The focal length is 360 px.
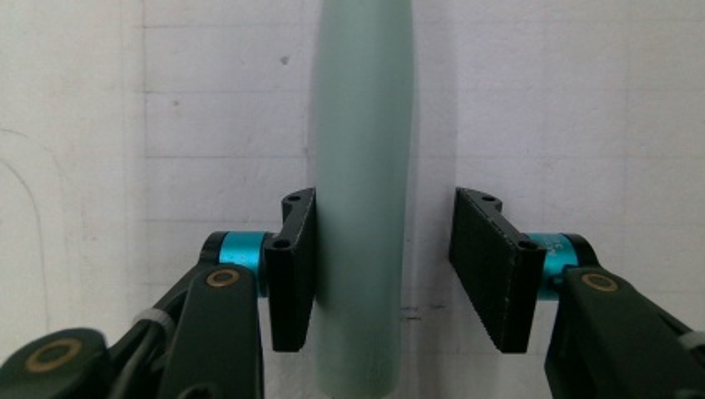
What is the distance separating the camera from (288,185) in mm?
110

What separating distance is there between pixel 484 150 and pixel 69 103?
12.9 centimetres

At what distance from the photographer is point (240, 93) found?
109mm

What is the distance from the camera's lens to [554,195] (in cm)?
10.8

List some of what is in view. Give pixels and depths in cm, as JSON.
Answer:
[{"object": "handle", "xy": [361, 125], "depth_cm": 7.6}]

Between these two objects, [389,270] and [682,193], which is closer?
[389,270]

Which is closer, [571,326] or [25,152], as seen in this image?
[571,326]

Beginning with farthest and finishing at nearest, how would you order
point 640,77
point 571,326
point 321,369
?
point 640,77 > point 321,369 > point 571,326

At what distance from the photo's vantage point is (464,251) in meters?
0.087

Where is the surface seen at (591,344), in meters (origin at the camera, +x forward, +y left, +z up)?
(0.055, -0.037, -0.022)

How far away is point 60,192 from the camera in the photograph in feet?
0.370

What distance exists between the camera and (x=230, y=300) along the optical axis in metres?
0.060

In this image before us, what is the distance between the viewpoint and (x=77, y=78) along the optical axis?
0.111m

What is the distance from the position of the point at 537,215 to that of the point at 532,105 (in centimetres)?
3.3

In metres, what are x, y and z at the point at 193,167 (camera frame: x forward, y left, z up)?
(0.111, 0.049, 0.010)

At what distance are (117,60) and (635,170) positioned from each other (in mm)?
161

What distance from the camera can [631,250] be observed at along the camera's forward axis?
0.355 ft

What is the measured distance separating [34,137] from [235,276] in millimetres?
97
